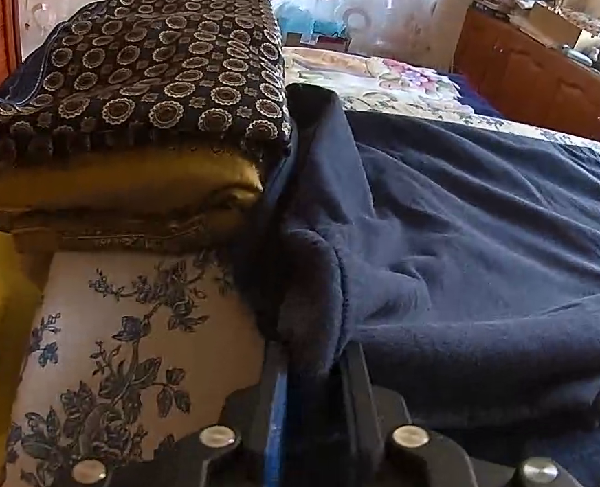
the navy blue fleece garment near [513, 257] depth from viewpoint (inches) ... 9.1
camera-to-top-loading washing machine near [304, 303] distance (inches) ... no top-loading washing machine in view
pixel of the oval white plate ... not in view
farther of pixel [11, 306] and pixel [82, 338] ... pixel [11, 306]
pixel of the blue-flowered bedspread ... [128, 360]
